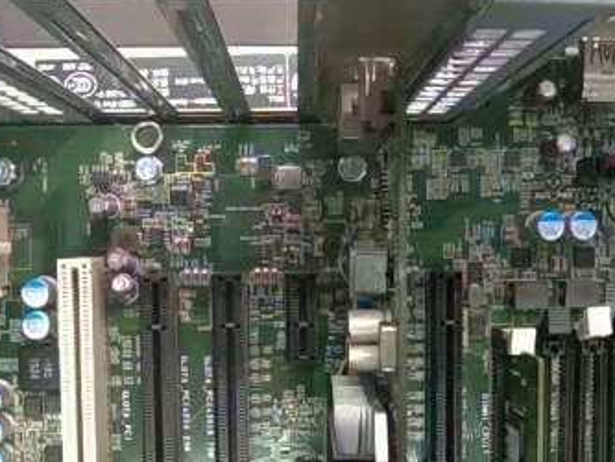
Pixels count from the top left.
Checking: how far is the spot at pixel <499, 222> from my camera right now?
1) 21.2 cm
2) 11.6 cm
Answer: 1
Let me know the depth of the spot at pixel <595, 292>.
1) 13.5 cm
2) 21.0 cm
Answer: 2
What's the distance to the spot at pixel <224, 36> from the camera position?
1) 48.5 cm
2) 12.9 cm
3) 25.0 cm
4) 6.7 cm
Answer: 2
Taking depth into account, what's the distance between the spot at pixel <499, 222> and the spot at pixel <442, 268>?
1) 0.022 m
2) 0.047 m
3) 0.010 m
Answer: 1
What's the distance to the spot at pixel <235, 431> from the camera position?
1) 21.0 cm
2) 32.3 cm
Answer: 1
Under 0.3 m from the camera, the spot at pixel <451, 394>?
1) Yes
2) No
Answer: 1
